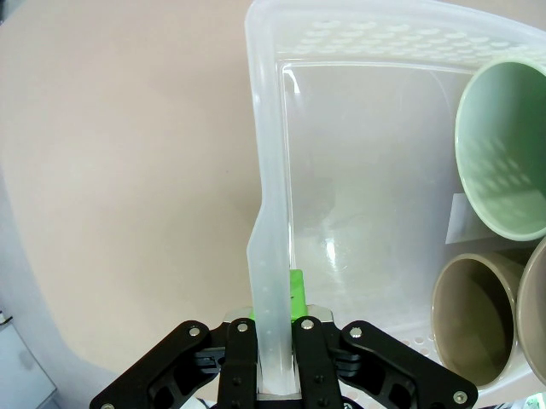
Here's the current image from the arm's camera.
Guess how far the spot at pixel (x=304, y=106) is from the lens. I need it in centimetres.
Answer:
21.3 centimetres.
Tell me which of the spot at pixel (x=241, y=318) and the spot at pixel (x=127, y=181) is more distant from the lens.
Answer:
The spot at pixel (x=127, y=181).
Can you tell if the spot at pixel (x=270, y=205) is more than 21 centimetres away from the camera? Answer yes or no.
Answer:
No.
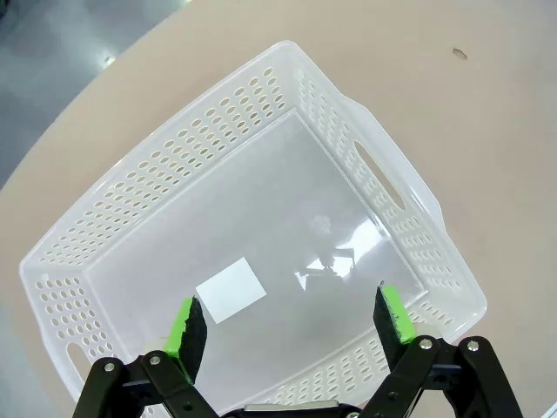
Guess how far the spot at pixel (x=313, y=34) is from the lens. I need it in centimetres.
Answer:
26.2 centimetres.
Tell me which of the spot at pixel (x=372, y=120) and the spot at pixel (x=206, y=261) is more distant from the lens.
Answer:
The spot at pixel (x=206, y=261).
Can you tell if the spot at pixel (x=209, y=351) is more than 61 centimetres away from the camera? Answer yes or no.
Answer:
No.
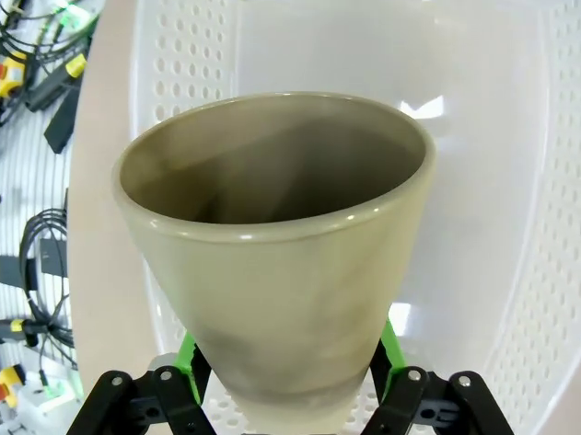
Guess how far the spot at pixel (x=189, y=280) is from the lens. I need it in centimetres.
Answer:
6.8 centimetres.
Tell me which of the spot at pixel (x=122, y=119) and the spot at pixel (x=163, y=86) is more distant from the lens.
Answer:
The spot at pixel (x=122, y=119).
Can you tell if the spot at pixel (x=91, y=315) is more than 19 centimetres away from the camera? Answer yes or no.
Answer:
Yes.
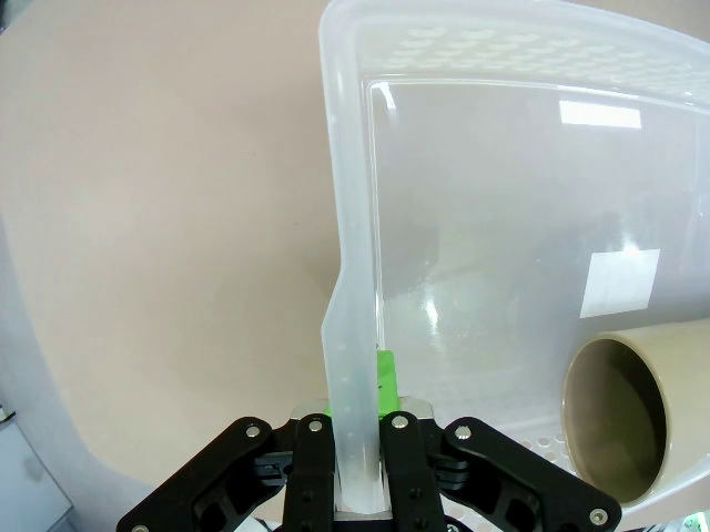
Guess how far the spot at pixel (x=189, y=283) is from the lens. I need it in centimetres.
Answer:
29.4 centimetres.
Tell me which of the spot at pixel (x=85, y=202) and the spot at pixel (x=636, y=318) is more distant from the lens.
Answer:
The spot at pixel (x=85, y=202).
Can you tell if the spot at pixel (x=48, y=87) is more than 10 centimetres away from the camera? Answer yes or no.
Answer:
Yes.
